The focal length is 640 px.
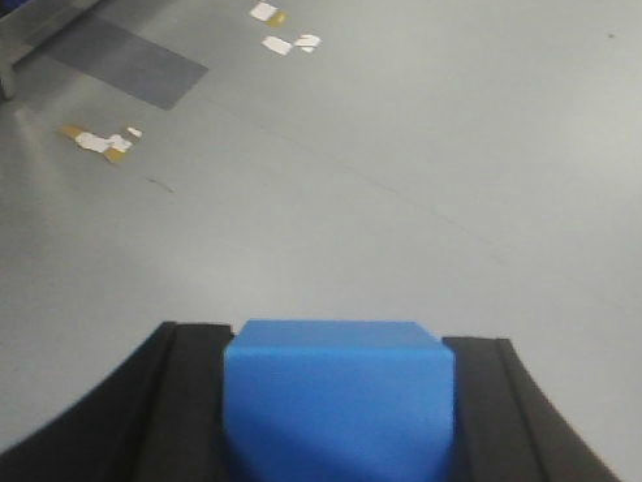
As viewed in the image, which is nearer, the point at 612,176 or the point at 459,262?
the point at 459,262

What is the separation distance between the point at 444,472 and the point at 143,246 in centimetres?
121.0

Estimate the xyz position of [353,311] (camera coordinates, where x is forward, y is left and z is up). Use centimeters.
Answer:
(119.2, -6.0, -13.1)

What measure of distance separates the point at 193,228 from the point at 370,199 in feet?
1.216

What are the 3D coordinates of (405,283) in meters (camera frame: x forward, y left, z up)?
(1.240, -0.163, -0.081)

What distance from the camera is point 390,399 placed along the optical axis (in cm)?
9.3

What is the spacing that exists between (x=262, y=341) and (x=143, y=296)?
44.79 inches

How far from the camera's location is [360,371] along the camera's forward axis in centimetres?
9.3

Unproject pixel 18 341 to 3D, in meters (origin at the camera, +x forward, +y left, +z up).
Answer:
(1.139, 0.533, -0.178)

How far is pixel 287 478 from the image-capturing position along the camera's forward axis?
0.310ft

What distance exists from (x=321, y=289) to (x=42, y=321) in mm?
504

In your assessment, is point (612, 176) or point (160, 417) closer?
point (160, 417)

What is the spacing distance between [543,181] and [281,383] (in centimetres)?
143.2

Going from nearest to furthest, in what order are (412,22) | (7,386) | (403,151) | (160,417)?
(160,417) < (7,386) < (403,151) < (412,22)

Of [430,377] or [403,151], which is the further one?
[403,151]

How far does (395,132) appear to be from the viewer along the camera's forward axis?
1.471m

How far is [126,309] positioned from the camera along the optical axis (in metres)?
1.169

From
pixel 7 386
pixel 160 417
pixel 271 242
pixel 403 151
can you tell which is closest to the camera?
pixel 160 417

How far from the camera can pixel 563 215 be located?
4.524 feet

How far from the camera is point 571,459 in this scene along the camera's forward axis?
8.2cm

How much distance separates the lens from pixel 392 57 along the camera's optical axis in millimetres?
1616

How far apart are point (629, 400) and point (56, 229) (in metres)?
1.121

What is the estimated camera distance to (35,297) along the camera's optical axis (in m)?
1.166
